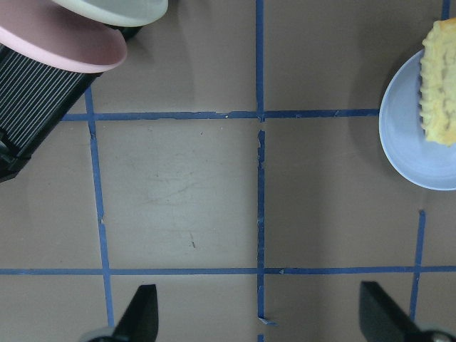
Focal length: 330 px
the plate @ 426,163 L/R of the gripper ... right
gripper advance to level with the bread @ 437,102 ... 0.262 m
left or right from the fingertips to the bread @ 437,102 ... right
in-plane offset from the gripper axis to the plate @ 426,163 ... right 0.263 m, up 0.035 m
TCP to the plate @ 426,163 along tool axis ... 0.315 m
